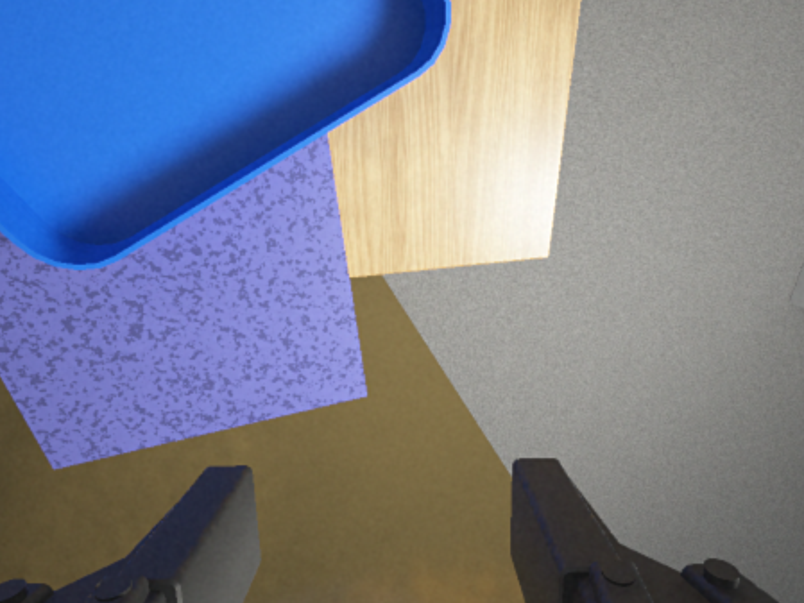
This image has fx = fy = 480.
### Sideways move to line up with the spot at pixel <262, 77>, please. [mm] Tell me briefly.
Just about 85mm left.

### quick check: the spot at pixel <371, 9> left or right of the tool tip
Answer in a sentence.
I'd say left.

### How far do I need to slide sideways to line up with the spot at pixel <2, 287> (mm)? Tell me briefly.
About 257mm left.

### Would moving the gripper 460mm in its pointing direction leave it still before the spot at pixel <2, 287>? True or false?
False

### What is the up/down distance the TCP must travel in the tool frame to align with the spot at pixel <371, 9> (mm)? Tell me briefly.
194mm up in the tool frame.

